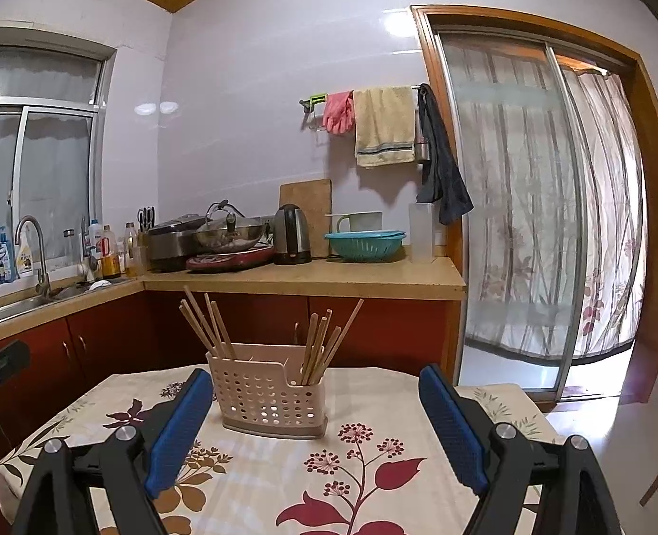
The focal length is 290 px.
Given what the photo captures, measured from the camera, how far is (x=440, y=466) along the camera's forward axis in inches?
12.90

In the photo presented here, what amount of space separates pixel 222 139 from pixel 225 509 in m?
1.65

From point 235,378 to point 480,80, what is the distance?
5.616 feet

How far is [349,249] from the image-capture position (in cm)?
106.2

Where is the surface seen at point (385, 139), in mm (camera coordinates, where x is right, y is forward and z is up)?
(232, 1106, 525)

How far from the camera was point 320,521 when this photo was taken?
0.25 meters

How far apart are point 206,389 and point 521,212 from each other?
1.53 m

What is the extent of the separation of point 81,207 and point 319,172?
1437 mm

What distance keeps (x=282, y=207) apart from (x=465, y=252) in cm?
79.1

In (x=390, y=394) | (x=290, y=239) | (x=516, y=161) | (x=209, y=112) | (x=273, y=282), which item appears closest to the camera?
(x=390, y=394)

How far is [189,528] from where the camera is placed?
0.711ft

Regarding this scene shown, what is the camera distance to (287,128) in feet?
4.36

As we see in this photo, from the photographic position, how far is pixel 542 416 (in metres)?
0.38

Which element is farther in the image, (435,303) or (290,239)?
(290,239)

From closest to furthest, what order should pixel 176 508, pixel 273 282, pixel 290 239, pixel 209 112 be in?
pixel 176 508 < pixel 273 282 < pixel 290 239 < pixel 209 112

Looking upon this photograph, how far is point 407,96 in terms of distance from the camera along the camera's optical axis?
105.6 centimetres

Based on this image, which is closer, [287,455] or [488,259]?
[287,455]

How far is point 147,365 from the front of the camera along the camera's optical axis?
99.5cm

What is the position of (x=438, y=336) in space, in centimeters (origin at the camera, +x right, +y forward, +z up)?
(28.2, 69.4, -17.1)

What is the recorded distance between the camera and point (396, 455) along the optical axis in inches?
14.44

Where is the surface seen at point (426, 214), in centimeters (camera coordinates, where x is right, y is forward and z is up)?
(33.7, 96.1, 18.7)

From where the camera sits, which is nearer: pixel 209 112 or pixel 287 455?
pixel 287 455

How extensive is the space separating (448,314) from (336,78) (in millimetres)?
1194
